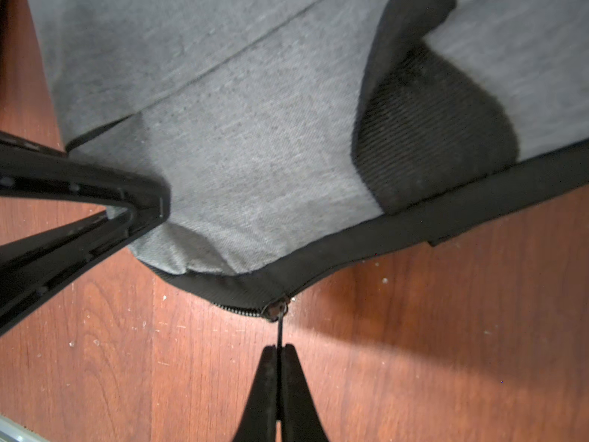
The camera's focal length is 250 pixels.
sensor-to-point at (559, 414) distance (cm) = 11
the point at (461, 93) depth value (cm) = 8
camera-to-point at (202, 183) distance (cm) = 11
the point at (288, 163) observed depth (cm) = 10
